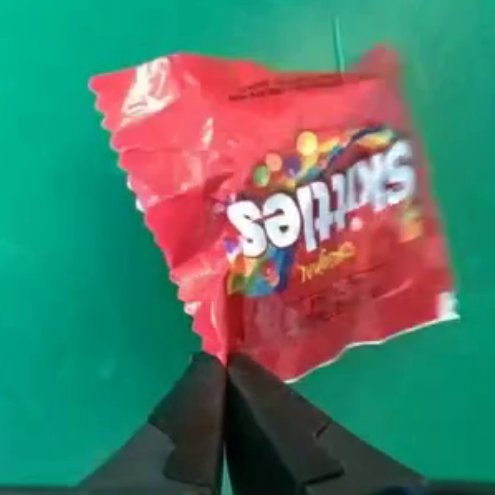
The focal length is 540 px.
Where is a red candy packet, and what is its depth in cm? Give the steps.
Location: (270, 158)
Edges: (240, 60), (326, 363)
Apparent span = √((326 − 240)² + (363 − 60)²) = 315 px
Real span ≈ 7.0 cm
Distance from the camera = focal length × real span ÷ apparent span = 540 × 7.0 ÷ 315 = 12.0 cm
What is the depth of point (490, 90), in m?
0.141
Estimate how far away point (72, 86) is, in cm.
13.1
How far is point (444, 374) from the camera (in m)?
0.145
